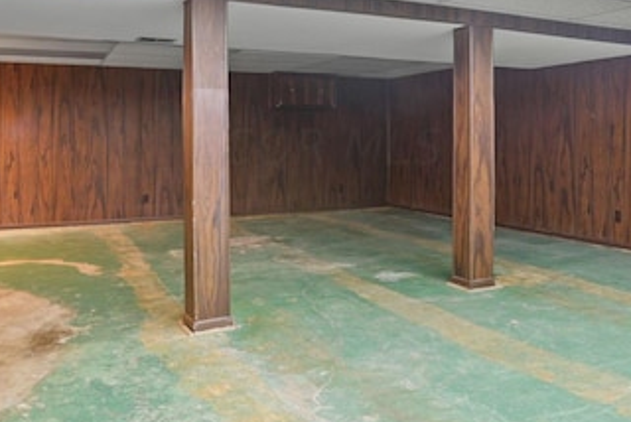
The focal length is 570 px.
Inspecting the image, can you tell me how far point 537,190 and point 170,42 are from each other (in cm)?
463

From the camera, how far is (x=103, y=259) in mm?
5572

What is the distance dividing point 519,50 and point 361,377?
387 cm

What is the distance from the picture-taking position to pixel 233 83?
8.47 metres

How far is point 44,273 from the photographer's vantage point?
5014 mm

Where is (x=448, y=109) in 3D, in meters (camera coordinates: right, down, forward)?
(1.93, -1.50, 8.21)

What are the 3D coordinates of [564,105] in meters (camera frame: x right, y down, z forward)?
(2.88, -1.24, 6.52)

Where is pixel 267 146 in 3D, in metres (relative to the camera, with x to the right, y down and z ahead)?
(-0.75, -1.03, 8.86)

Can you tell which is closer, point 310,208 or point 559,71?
point 559,71

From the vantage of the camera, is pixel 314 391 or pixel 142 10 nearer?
pixel 314 391

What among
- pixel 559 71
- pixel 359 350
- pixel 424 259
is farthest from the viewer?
pixel 559 71

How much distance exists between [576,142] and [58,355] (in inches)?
221

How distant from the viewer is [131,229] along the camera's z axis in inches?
288

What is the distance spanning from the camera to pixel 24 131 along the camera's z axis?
24.6 ft

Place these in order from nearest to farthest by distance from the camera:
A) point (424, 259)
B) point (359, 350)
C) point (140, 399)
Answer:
point (140, 399)
point (359, 350)
point (424, 259)

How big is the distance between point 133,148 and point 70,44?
94.6 inches

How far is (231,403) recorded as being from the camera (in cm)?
257

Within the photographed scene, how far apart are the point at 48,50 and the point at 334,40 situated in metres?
3.34

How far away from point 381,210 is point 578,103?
11.8 feet

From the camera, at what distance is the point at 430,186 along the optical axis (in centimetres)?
870

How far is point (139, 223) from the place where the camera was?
7.85 meters

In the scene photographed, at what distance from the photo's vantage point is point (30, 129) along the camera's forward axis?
24.7ft

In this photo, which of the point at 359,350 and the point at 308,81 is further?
the point at 308,81
